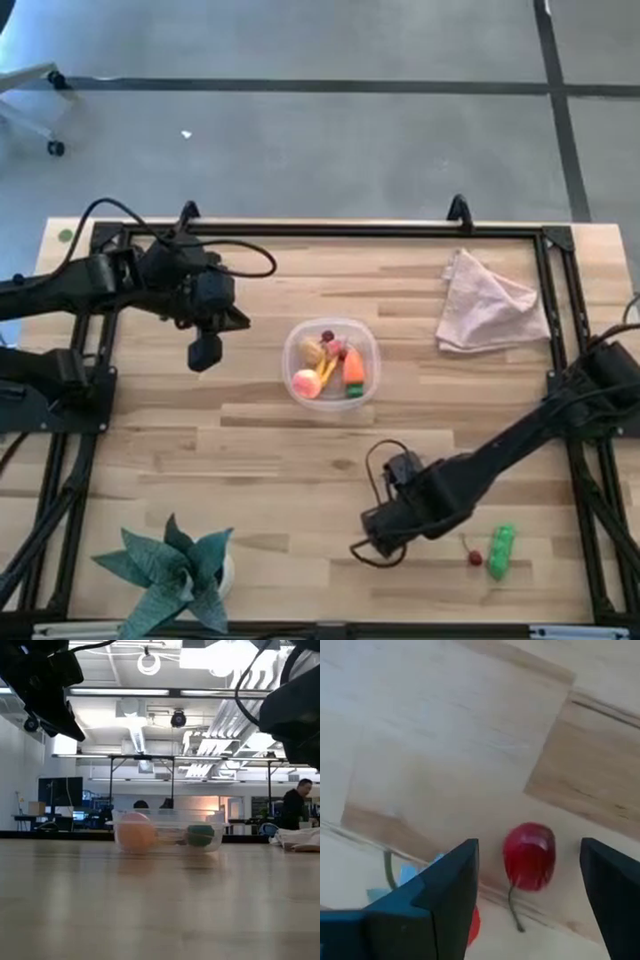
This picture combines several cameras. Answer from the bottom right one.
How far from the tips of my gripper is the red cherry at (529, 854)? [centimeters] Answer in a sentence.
From the end effector fingertips to the red cherry at (529, 854) it is 1.3 centimeters.

